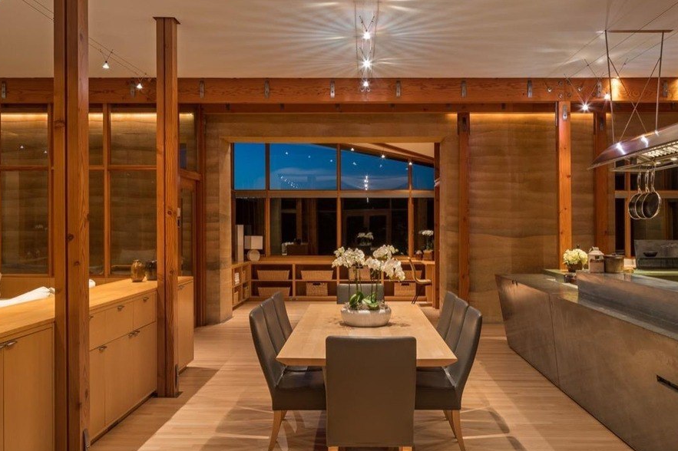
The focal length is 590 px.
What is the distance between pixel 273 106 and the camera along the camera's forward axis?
798cm

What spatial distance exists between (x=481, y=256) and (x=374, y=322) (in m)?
4.95

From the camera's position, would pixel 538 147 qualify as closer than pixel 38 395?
No

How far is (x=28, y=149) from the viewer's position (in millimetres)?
7670

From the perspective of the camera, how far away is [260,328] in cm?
349

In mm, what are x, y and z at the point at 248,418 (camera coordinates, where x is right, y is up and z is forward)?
(-665, -1420, 4278)

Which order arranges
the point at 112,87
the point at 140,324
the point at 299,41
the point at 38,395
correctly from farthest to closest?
the point at 112,87 → the point at 299,41 → the point at 140,324 → the point at 38,395

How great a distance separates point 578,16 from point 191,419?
178 inches

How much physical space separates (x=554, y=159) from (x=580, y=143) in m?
0.49

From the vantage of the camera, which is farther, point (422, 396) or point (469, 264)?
point (469, 264)

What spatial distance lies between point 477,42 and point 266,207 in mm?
6727

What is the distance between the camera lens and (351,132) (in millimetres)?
8368

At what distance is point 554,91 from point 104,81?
5569mm

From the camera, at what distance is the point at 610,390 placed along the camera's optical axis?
3876 millimetres

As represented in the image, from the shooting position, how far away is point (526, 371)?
221 inches

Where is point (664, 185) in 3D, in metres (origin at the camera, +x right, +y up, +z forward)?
(4.86, 0.60, 8.65)

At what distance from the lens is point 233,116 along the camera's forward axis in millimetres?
8474

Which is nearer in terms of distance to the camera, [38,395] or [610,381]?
[38,395]

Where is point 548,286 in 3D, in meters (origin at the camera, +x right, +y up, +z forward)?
(2.03, -0.59, 5.62)

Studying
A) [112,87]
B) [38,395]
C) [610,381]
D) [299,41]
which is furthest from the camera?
[112,87]

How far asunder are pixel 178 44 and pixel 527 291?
419 cm

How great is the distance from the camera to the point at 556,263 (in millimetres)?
8408

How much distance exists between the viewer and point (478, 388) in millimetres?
5023
